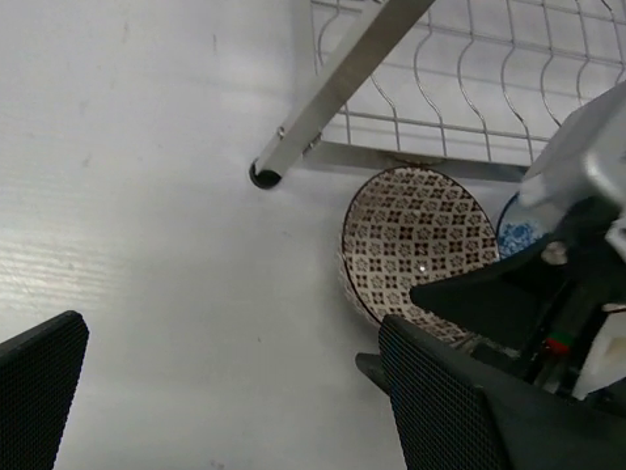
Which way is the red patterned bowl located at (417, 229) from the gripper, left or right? Right
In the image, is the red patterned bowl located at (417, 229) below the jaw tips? No
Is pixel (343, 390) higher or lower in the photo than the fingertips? Lower
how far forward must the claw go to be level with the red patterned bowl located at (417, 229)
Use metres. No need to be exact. About 0.17 m
